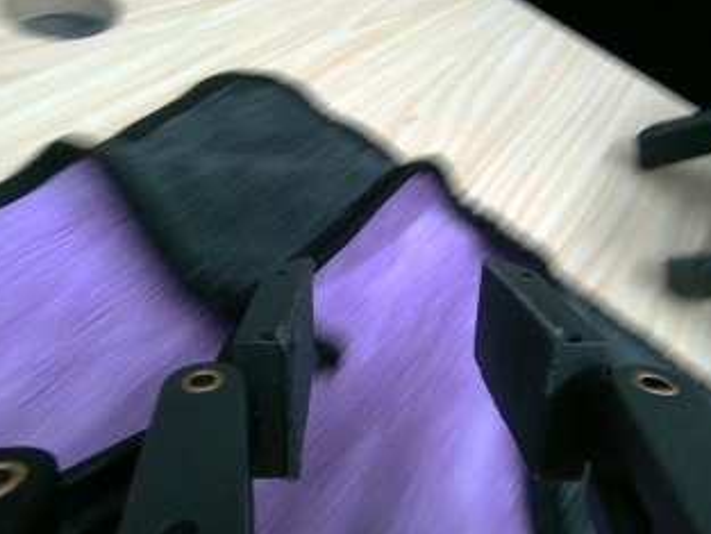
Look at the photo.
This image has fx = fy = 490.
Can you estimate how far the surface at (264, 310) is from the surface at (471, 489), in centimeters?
10.4 centimeters
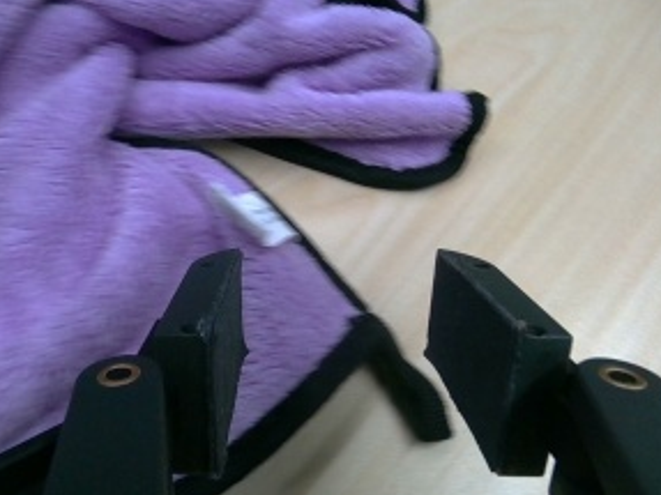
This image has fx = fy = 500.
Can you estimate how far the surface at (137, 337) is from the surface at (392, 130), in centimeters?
10.9 centimeters
